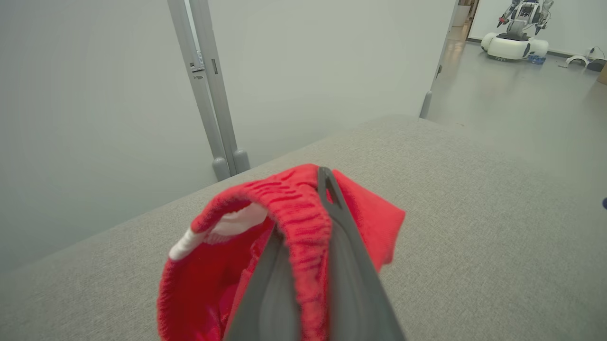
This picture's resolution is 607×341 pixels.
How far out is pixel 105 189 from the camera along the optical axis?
1.723 feet

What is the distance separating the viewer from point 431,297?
0.781 ft

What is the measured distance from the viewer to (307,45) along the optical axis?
665 mm

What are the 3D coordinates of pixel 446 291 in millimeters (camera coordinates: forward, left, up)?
(243, -154, -138)

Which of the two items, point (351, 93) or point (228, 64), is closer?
point (228, 64)

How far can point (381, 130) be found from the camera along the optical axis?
54.6 centimetres

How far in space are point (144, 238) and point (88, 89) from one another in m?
0.34

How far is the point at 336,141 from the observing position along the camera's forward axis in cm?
50.8

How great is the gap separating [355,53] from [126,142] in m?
0.72

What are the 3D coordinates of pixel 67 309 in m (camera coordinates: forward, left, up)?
(0.225, 0.247, -0.154)

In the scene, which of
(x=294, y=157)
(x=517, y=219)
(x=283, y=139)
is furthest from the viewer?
(x=283, y=139)

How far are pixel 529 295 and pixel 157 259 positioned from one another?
429mm

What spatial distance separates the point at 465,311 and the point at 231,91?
0.62m

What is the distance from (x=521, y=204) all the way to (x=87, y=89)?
30.87 inches

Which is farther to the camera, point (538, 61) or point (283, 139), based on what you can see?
point (538, 61)

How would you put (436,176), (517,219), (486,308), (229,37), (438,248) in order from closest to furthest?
(486,308), (438,248), (517,219), (436,176), (229,37)

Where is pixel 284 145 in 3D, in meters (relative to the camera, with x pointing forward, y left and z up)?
(0.803, 0.061, 0.063)

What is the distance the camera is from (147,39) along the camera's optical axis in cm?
44.7

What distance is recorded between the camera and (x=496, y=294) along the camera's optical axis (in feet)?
0.79

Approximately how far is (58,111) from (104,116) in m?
0.07

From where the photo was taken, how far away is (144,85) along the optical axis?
481mm

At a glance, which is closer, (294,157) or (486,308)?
(486,308)

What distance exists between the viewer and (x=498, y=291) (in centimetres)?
24.5
